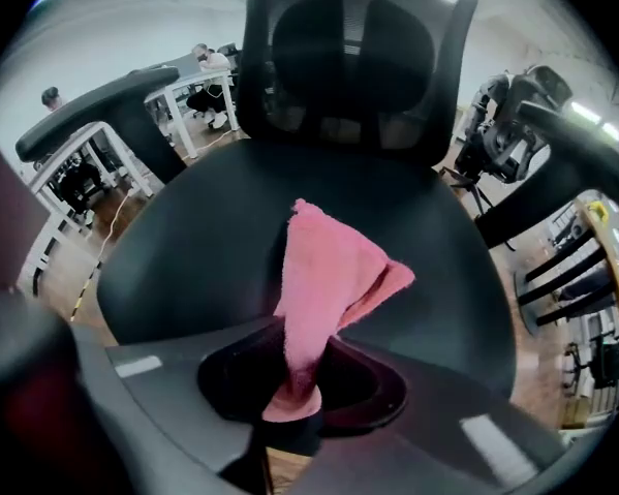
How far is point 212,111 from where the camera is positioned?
1.389 m

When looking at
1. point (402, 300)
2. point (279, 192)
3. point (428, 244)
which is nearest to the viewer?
point (402, 300)

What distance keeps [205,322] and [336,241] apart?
0.117 meters

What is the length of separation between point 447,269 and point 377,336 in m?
0.096

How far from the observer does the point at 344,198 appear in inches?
7.01

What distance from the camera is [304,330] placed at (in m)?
0.088

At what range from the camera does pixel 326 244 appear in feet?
0.335

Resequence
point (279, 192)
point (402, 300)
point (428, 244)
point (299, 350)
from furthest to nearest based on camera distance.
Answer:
1. point (279, 192)
2. point (428, 244)
3. point (402, 300)
4. point (299, 350)

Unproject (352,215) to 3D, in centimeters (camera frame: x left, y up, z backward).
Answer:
(-4.7, 3.4, -16.2)

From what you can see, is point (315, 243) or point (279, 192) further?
point (279, 192)

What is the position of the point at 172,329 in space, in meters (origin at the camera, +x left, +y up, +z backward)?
(0.112, -0.068, -0.094)

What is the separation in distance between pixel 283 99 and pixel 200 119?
3.115m

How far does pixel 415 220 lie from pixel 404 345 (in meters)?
0.131

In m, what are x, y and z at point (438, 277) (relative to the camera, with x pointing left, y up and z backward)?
(-0.115, -0.027, -0.115)

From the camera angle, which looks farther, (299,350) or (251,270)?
(251,270)

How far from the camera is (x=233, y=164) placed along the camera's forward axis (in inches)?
8.74

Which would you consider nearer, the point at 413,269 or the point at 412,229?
the point at 413,269

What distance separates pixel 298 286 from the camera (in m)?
0.097

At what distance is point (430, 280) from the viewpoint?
115mm

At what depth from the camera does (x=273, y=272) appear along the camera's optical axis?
127mm

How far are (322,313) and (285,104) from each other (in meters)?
0.361

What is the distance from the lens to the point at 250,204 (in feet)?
0.562

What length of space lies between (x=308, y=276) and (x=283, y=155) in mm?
233
